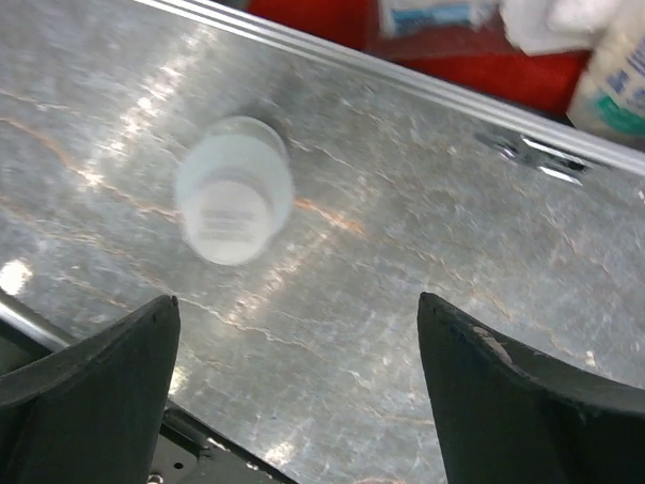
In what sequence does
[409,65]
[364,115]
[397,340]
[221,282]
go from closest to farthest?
[409,65], [364,115], [221,282], [397,340]

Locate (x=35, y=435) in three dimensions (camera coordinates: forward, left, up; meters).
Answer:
(0.066, 0.043, -0.029)

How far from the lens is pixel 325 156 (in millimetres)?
240

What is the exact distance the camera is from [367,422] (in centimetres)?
31.5

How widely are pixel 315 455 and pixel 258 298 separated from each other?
0.133 m

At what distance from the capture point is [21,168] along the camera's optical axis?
0.227 metres

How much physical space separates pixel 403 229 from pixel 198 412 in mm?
179

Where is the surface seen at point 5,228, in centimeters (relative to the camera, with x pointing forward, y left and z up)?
(23.8, 17.0, 0.7)

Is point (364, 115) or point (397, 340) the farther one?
point (397, 340)

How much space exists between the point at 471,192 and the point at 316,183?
0.085 metres

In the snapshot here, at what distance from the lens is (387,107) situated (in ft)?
0.766

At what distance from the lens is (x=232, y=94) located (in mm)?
224

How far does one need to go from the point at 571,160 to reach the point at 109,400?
9.63 inches

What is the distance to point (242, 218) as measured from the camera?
14.2 centimetres

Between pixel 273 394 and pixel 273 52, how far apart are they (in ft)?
0.674

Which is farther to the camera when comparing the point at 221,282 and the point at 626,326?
the point at 626,326

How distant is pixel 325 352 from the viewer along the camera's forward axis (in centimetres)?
28.9

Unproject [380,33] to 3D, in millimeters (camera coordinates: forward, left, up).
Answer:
(190, -23, 85)

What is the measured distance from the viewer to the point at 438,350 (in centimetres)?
12.5

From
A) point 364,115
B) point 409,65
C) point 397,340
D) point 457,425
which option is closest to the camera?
point 457,425

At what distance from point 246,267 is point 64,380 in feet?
0.598

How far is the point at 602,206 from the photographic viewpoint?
0.267 metres

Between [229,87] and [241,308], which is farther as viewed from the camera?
[241,308]
